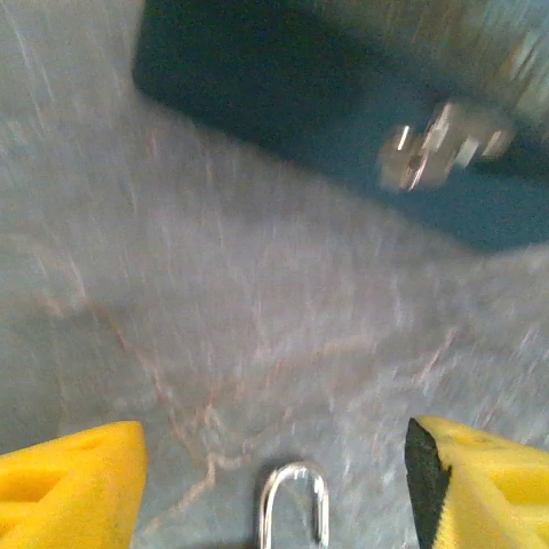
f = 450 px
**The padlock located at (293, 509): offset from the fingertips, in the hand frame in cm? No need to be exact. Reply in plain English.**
To get to the padlock located at (293, 509): 1 cm to the right, 6 cm down and 3 cm forward.

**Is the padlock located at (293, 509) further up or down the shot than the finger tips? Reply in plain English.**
In the shot, the padlock located at (293, 509) appears further down.

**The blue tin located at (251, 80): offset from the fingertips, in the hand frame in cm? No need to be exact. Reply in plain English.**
To get to the blue tin located at (251, 80): 1 cm to the left, 7 cm up and 6 cm forward.

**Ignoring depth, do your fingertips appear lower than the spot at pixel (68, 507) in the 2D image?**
No.

